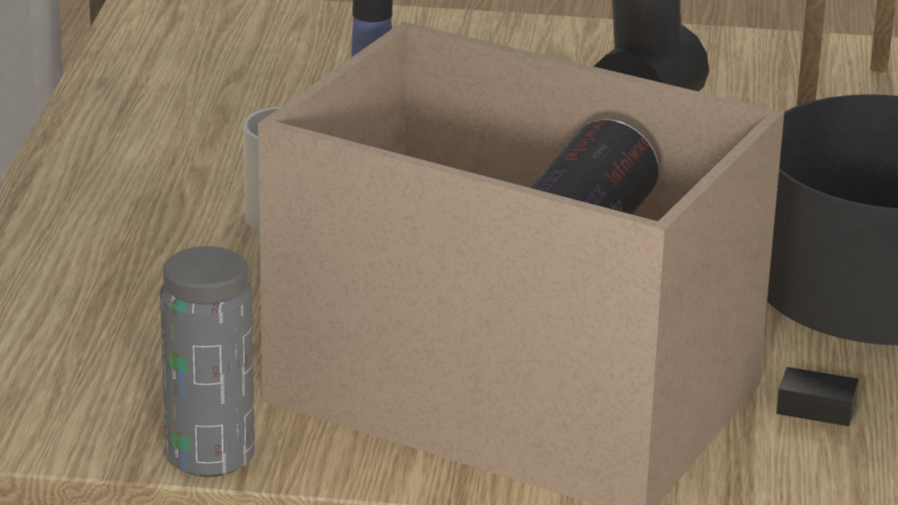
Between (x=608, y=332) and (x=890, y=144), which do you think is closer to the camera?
(x=608, y=332)

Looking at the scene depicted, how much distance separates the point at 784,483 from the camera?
179.9 cm

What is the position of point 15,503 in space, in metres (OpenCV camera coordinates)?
(-0.297, 0.172, 1.800)

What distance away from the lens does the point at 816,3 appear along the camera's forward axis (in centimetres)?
221.8

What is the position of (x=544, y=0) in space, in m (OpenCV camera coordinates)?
(0.162, -0.429, 4.475)

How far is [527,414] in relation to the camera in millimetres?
1766

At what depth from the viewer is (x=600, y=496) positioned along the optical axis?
69.52 inches

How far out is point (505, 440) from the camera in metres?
1.785

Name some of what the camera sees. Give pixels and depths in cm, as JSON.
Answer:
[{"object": "block", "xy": [817, 396], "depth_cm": 186.1}]

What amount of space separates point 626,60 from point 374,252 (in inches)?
16.53

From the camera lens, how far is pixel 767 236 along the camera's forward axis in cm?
184.2

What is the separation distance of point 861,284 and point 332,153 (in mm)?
438

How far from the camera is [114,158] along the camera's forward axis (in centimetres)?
221.3

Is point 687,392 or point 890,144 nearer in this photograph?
point 687,392

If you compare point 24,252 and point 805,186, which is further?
point 24,252

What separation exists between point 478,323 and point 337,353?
123mm

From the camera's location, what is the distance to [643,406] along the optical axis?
1.717 meters

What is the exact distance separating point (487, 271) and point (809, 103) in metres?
0.442
